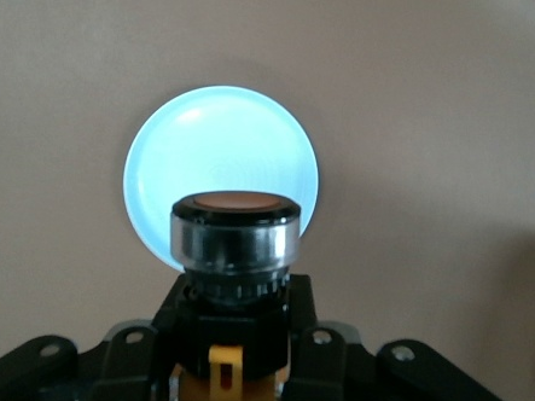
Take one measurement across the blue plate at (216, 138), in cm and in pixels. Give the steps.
True size ≈ 18.7 cm
Opposite edges: (124, 198), (309, 142)
Size in the image = √((309 − 124)² + (198 − 142)²) = 193 px
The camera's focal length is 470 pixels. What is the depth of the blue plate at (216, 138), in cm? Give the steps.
Distance from the camera = focal length × true size / size in the image = 470 × 18.7 / 193 = 45.5 cm
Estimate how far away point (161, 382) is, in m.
0.109
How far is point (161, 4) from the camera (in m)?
0.458
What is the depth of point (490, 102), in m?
0.498
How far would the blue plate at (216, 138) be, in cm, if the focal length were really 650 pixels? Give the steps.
Distance from the camera = focal length × true size / size in the image = 650 × 18.7 / 193 = 63.0 cm
